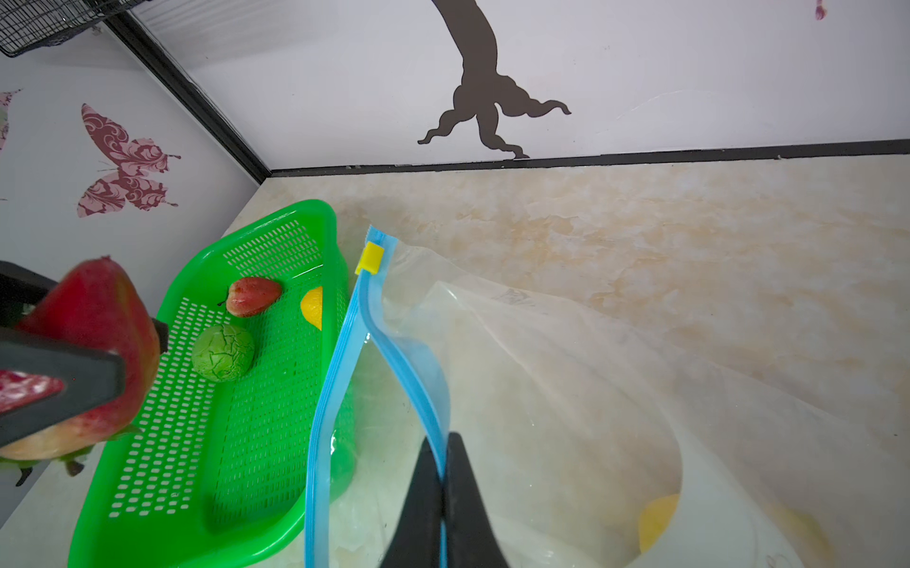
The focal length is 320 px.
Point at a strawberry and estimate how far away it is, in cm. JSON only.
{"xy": [254, 296], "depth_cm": 47.8}
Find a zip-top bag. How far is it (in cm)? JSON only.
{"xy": [567, 369], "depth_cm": 31.3}
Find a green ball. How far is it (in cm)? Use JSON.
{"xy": [222, 352], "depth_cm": 40.7}
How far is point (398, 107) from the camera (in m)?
0.54
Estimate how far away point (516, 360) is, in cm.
33.4
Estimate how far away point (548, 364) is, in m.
0.32
